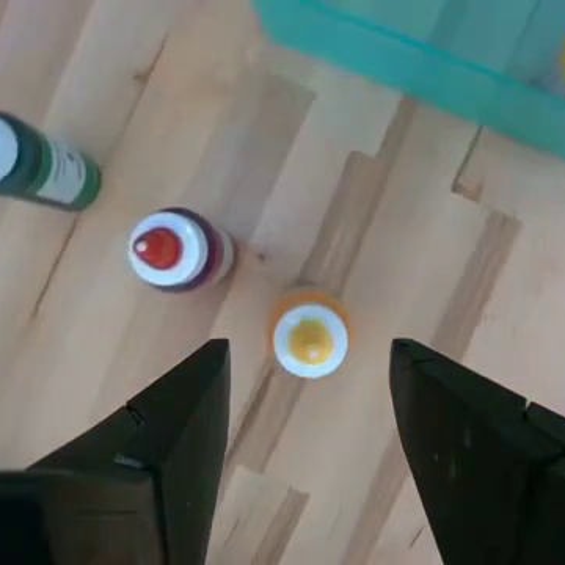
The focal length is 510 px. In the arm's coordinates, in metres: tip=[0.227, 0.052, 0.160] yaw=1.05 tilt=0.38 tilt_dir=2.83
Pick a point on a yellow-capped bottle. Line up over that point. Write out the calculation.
Yellow-capped bottle: at (308, 336)
Where the gripper would land: (318, 337)
Gap right in the picture ≈ -0.004 m
Gap up in the picture ≈ 0.000 m
Picture right, in the arm's axes = (cos(yaw), sin(yaw)) = (cos(1.05), sin(1.05)) = (0.498, 0.867)
Picture up, in the arm's axes = (-sin(yaw), cos(yaw)) = (-0.867, 0.498)
Move = gap right * picture right + gap up * picture up = -0.004 * (0.498, 0.867) + 0.000 * (-0.867, 0.498) = (-0.002, -0.003) m
Target = tip + move = (0.227, 0.052) + (-0.002, -0.003) = (0.225, 0.049) m
Distance to move = sqrt((-0.002)^2 + (-0.003)^2) = 0.004 m
Lined up already (within 0.02 m)? 0.004 < 0.02, so yes
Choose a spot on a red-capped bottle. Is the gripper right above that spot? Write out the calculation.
Red-capped bottle: at (174, 250)
Where the gripper would land: (318, 337)
Gap right in the picture ≈ -0.051 m
Gap up in the picture ≈ 0.031 m
Picture right, in the arm's axes = (cos(yaw), sin(yaw)) = (cos(1.05), sin(1.05)) = (0.498, 0.867)
Picture up, in the arm's axes = (-sin(yaw), cos(yaw)) = (-0.867, 0.498)
Move = gap right * picture right + gap up * picture up = -0.051 * (0.498, 0.867) + 0.031 * (-0.867, 0.498) = (-0.052, -0.029) m
Target = tip + move = (0.227, 0.052) + (-0.052, -0.029) = (0.175, 0.023) m
Distance to move = sqrt((-0.052)^2 + (-0.029)^2) = 0.060 m
Lined up (within 0.02 m)? 0.060 >= 0.02, so no
